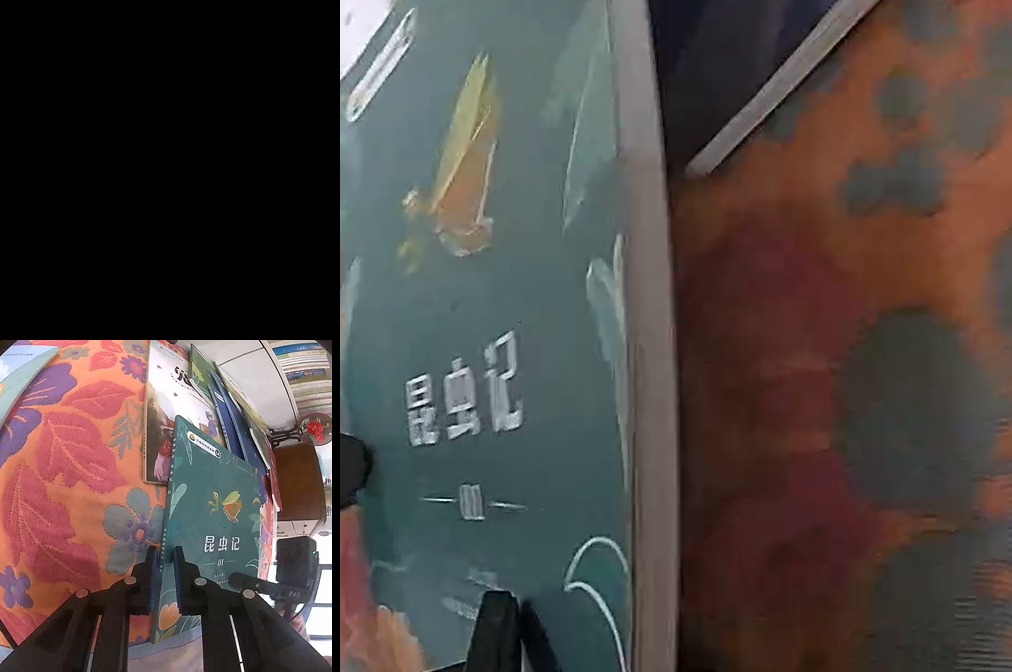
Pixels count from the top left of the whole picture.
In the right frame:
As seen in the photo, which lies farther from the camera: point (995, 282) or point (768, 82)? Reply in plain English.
Point (768, 82), I'd say.
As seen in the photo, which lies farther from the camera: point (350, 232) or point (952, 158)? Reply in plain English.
Point (350, 232), I'd say.
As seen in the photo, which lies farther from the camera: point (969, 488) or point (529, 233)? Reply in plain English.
Point (529, 233), I'd say.
